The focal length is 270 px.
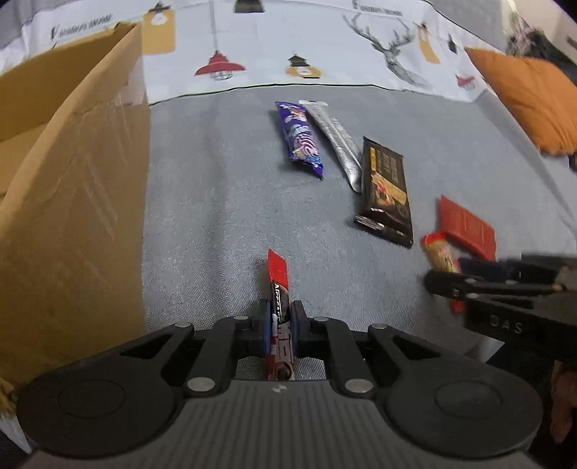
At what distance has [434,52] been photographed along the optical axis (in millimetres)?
478

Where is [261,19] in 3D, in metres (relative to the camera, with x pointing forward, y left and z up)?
(0.362, 0.040, 0.400)

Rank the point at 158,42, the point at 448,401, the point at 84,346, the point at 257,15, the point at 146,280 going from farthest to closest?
the point at 257,15, the point at 158,42, the point at 146,280, the point at 84,346, the point at 448,401

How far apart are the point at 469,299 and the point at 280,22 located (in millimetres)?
513

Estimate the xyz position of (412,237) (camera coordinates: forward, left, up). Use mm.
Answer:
(209, -107, 4)

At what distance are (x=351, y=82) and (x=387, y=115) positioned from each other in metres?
0.10

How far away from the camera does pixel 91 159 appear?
0.10 metres

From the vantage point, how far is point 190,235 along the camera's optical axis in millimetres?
195

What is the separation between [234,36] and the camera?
35.7cm

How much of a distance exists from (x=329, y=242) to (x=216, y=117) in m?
0.20

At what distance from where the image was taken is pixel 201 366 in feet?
0.22

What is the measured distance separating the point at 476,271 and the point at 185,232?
0.24m

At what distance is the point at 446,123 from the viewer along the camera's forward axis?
14.52 inches

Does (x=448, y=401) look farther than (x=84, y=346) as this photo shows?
No

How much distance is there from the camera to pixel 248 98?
0.32 meters

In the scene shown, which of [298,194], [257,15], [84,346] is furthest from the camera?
[257,15]

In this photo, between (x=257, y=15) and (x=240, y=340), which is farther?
(x=257, y=15)

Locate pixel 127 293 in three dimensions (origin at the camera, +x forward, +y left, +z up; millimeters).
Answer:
(138, 92, -31)

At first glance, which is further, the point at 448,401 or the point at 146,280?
the point at 146,280

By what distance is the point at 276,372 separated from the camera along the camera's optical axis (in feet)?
0.41

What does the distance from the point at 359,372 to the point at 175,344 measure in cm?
5.7

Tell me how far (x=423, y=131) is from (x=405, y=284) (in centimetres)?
26.5

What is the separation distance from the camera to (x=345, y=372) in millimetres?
65
